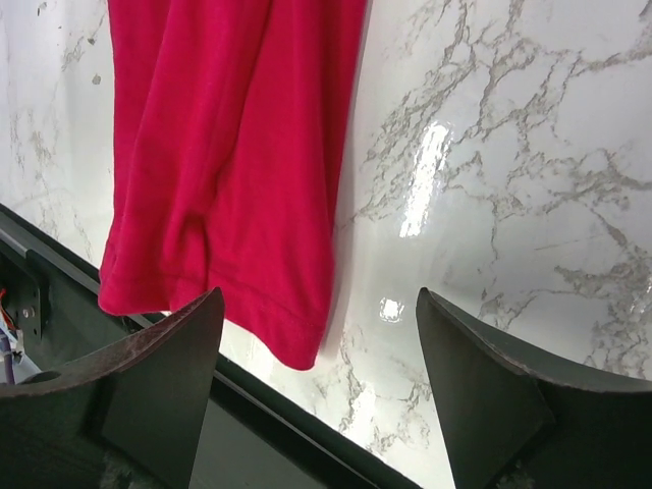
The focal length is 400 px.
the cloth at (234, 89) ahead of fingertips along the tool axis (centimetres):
9.4
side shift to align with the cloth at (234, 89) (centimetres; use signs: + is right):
-3.9
